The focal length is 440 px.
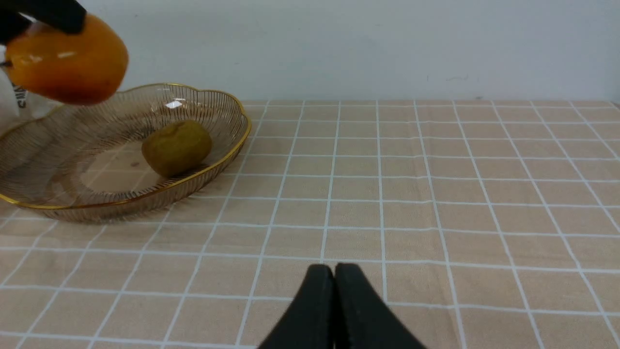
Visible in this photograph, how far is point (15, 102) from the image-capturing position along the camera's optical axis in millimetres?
475

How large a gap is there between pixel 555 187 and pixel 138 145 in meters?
0.439

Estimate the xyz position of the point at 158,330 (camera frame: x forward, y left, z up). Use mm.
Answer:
(295, 107, -99)

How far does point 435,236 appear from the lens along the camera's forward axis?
1.190ft

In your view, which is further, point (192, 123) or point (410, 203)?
point (192, 123)

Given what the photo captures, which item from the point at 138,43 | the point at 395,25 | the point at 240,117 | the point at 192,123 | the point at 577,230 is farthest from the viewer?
the point at 138,43

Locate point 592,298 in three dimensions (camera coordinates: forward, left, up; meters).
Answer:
(0.306, -0.189, -0.081)

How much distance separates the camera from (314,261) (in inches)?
13.49

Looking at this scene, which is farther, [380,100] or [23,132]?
[380,100]

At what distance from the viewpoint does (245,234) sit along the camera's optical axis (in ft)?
1.215

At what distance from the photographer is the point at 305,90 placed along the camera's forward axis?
23.26 inches

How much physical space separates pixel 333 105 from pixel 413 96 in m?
0.108

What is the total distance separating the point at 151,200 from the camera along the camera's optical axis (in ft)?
1.267

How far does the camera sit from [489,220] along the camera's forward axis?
37.8 cm

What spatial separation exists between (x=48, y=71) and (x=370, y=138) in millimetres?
314

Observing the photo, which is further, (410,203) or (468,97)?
(468,97)

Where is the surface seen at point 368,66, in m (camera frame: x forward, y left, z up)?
(0.564, -0.063, 0.149)

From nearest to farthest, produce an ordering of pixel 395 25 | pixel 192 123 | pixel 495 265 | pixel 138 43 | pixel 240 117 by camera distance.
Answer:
pixel 495 265 < pixel 192 123 < pixel 240 117 < pixel 395 25 < pixel 138 43

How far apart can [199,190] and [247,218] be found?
0.069 metres

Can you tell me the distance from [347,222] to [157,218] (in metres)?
0.169

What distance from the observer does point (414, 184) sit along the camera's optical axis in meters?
0.424

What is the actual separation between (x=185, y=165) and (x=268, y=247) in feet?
0.448

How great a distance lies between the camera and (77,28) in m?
0.340
